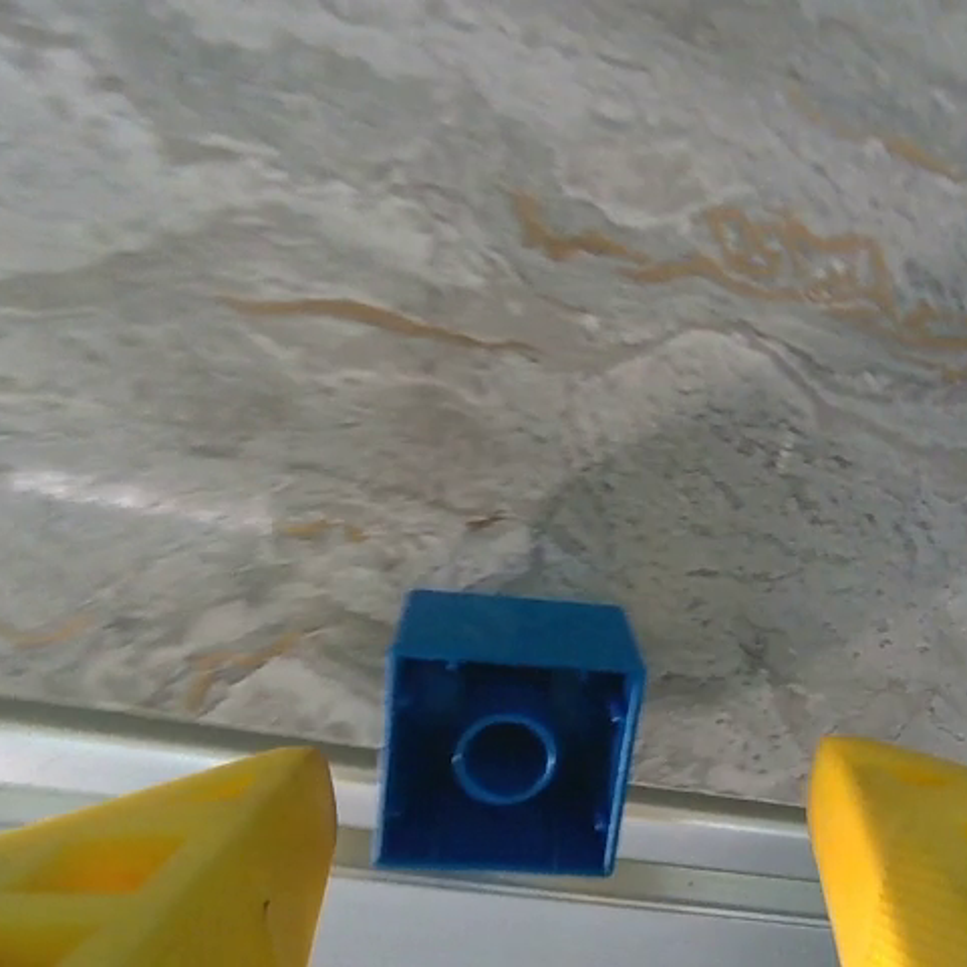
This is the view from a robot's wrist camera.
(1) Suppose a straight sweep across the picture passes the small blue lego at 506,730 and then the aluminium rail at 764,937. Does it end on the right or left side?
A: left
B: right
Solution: B
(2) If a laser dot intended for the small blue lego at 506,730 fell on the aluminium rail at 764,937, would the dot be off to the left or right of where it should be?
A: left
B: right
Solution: B
